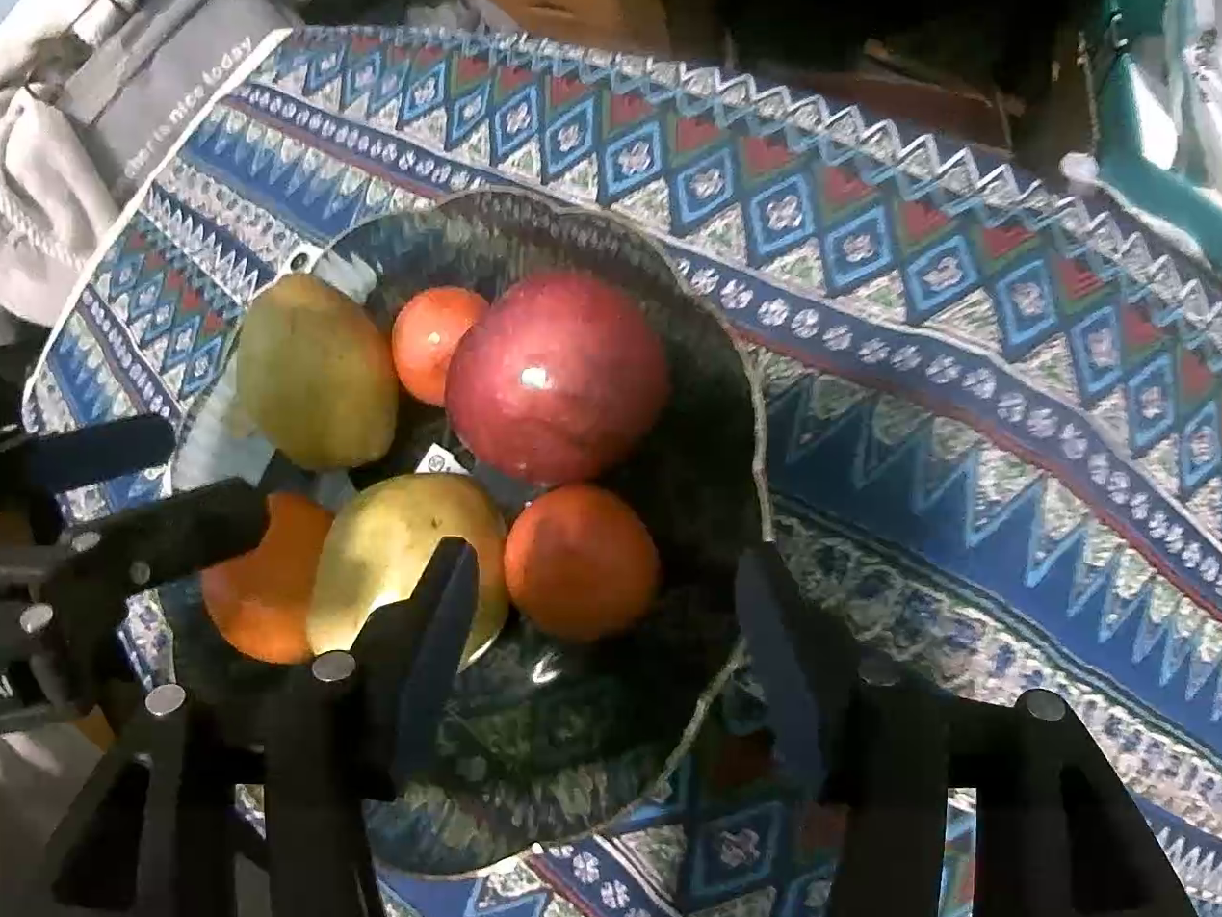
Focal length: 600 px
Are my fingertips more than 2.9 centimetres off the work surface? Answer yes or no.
Yes.
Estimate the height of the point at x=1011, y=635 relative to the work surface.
0.0 centimetres.
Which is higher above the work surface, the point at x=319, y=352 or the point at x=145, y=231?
The point at x=319, y=352.
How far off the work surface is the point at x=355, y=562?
4.9 centimetres.
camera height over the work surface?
18.6 centimetres.
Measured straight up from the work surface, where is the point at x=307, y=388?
4.2 centimetres.
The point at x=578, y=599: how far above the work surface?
2.4 centimetres.
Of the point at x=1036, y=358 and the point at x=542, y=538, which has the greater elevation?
The point at x=542, y=538.
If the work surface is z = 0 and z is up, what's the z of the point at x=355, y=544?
4.9 centimetres.
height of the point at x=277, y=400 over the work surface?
4.4 centimetres.
